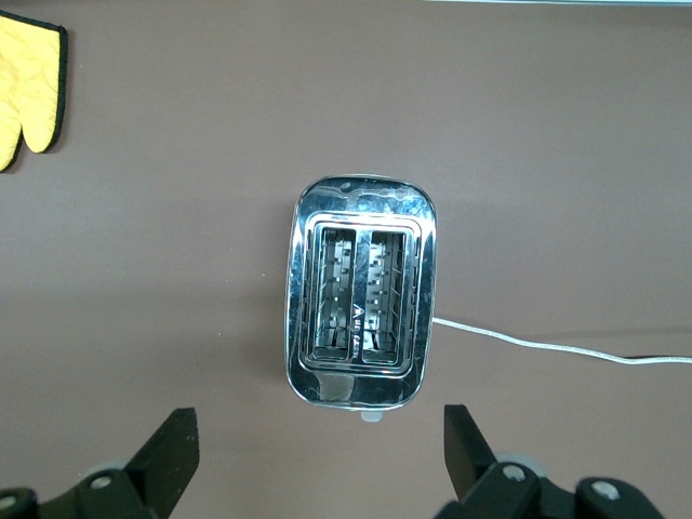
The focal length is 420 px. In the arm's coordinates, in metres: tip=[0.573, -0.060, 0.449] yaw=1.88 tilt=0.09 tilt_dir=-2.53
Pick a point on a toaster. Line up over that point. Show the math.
Toaster: pixel (359, 291)
Going straight down, the gripper lands at: (343, 306)
Error right in the picture ≈ 0.018 m
Error up in the picture ≈ 0.020 m
Picture right, in the arm's axes = (cos(yaw), sin(yaw)) = (cos(1.88), sin(1.88)) = (-0.304, 0.953)
Picture up, in the arm's axes = (-sin(yaw), cos(yaw)) = (-0.953, -0.304)
Move = error right × picture right + error up × picture up = 0.018 × (-0.304, 0.953) + 0.020 × (-0.953, -0.304) = (-0.025, 0.011) m
Goal = tip + move = (0.573, -0.060) + (-0.025, 0.011) = (0.548, -0.049) m
Length of the move = √((-0.025)² + 0.011²) = 0.027 m
Lined up to begin with (within 0.02 m)? 0.027 ≥ 0.02, so no
